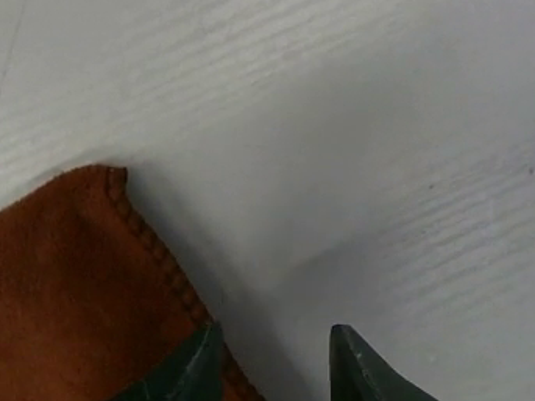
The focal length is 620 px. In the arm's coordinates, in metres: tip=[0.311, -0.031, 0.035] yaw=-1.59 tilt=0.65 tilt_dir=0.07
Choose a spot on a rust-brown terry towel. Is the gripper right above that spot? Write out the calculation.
Rust-brown terry towel: pixel (10, 330)
Where the gripper would land: (282, 309)
Gap right in the picture ≈ -0.074 m
Gap up in the picture ≈ -0.004 m
Picture right, in the arm's axes = (cos(yaw), sin(yaw)) = (cos(-1.59), sin(-1.59)) = (-0.019, -1.000)
Picture up, in the arm's axes = (-sin(yaw), cos(yaw)) = (1.000, -0.019)
Move = gap right * picture right + gap up * picture up = -0.074 * (-0.019, -1.000) + (-0.004) * (1.000, -0.019) = (-0.003, 0.074) m
New position = tip + move = (0.311, -0.031) + (-0.003, 0.074) = (0.308, 0.043) m
Distance to move = sqrt((-0.003)^2 + 0.074^2) = 0.074 m
Lined up (within 0.02 m)? 0.074 >= 0.02, so no
